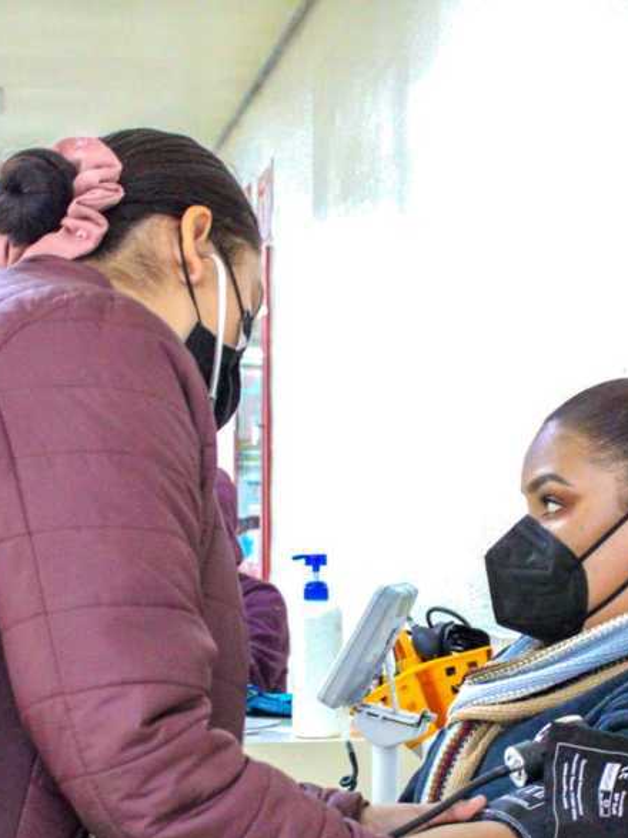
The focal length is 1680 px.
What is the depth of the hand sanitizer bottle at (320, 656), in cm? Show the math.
Edges: (315, 551), (317, 739)
Real span ≈ 34.1 cm
Apparent span = √((317 − 315)² + (739 − 551)²) = 188 px
Distance = focal length × real span / apparent span = 1680 × 34.1 / 188 = 304.7 cm
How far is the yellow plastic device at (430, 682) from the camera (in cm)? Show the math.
Edges: (486, 641), (411, 749)
Real span ≈ 20.1 cm
Apparent span = √((486 − 411)² + (749 − 641)²) = 131 px
Distance = focal length × real span / apparent span = 1680 × 20.1 / 131 = 257.8 cm
